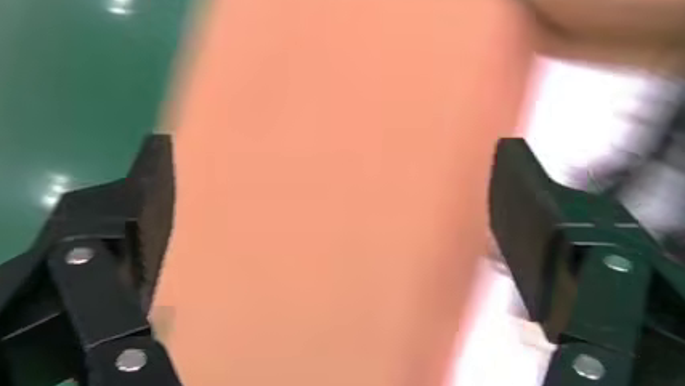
which farther the lid at (x=334, y=141) vs point (x=594, y=297) - The lid at (x=334, y=141)
point (x=58, y=260) distance from lens - 11.1 cm
point (x=435, y=31) camera range - 31.1 cm
camera depth of point (x=655, y=93) - 27.4 cm
far object point (x=95, y=332) vs point (x=138, y=218) - Point (x=138, y=218)
